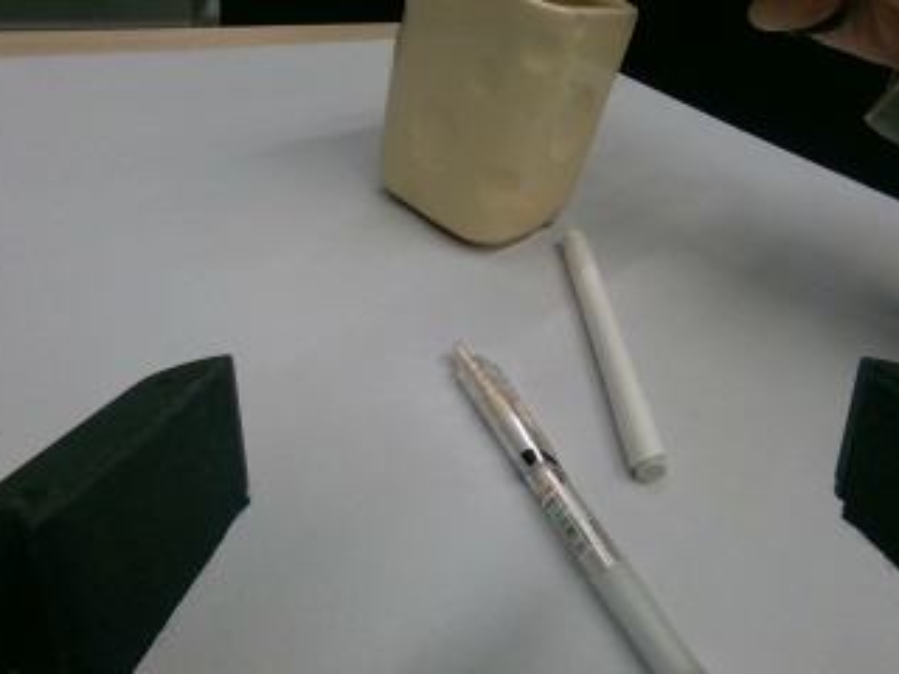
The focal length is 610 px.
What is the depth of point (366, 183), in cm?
31.4
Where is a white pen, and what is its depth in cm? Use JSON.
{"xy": [627, 599], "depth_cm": 16.3}
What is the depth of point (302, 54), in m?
0.432
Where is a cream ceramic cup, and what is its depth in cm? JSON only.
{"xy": [504, 68], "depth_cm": 23.5}
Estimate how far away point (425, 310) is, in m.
0.249
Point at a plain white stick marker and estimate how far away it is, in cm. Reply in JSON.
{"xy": [625, 391], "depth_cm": 22.4}
